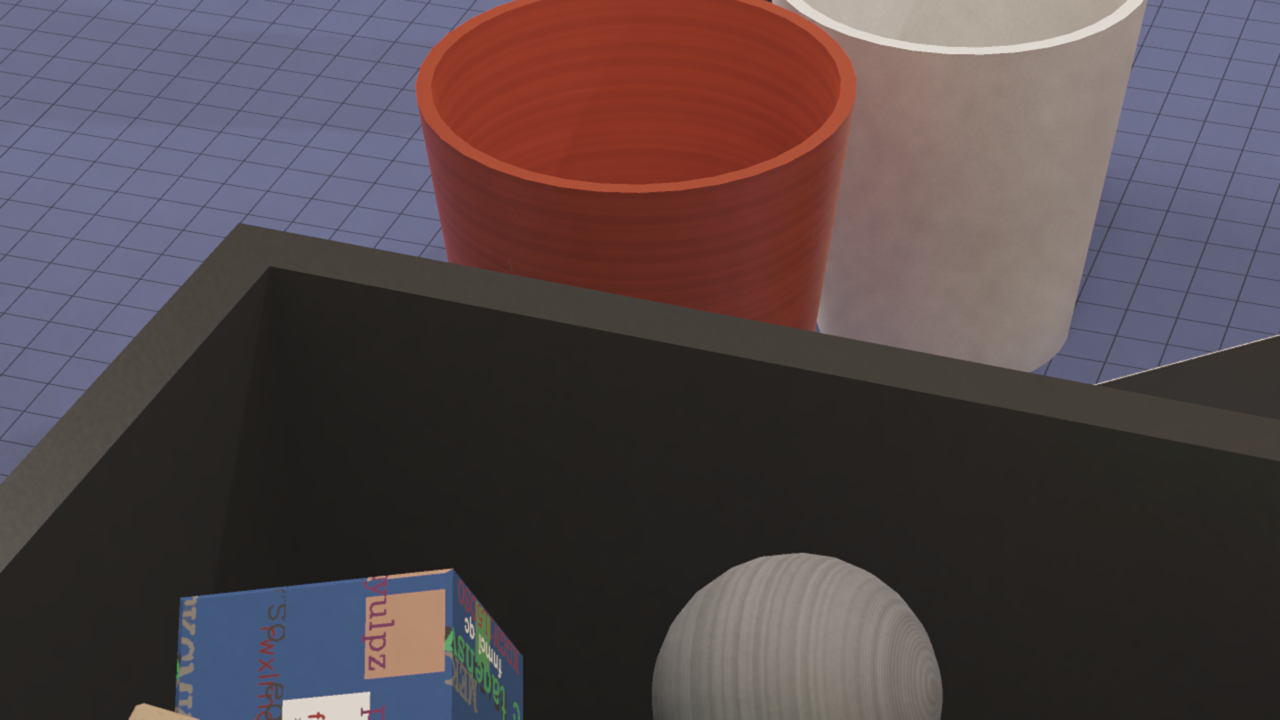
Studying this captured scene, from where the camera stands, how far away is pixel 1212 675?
0.545 m

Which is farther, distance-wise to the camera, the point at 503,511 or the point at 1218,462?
the point at 503,511

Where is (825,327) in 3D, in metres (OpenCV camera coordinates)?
(0.042, -0.007, 0.766)

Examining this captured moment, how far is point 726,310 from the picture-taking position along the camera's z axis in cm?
64.7

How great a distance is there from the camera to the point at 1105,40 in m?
0.706

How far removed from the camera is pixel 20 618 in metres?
0.507

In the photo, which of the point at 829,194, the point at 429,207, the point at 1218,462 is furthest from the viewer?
the point at 429,207

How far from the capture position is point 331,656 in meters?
0.453

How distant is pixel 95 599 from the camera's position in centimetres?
53.0

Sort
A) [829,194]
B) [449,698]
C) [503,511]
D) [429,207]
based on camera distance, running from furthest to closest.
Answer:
[429,207], [829,194], [503,511], [449,698]

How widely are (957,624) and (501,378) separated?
3.35 inches

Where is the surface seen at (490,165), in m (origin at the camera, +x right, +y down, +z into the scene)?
(-0.028, -0.036, 0.633)

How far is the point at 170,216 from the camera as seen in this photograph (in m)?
0.819

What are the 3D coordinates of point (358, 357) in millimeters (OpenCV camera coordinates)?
(-47, 0, 573)

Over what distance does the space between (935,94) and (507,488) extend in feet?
0.554

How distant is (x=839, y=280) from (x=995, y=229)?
0.135 feet

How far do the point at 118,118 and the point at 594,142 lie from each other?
197 mm

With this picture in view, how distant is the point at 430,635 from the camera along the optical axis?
450 millimetres

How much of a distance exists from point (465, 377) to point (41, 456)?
0.078 m

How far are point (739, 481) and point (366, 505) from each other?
71mm

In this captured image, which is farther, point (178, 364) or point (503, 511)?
point (503, 511)

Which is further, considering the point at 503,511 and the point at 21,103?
the point at 21,103

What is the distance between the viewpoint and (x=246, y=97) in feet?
2.849
